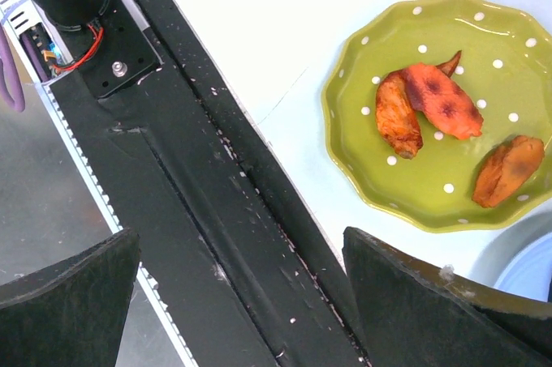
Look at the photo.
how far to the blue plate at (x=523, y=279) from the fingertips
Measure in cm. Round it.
I'd put it at 25 centimetres.
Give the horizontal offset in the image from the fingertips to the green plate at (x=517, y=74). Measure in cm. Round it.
About 23 centimetres to the right.
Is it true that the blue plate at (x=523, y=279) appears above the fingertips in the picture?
No.
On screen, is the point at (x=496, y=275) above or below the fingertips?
The point at (x=496, y=275) appears below the fingertips in the image.
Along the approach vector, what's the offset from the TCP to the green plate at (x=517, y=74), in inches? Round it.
7 inches along the approach axis.
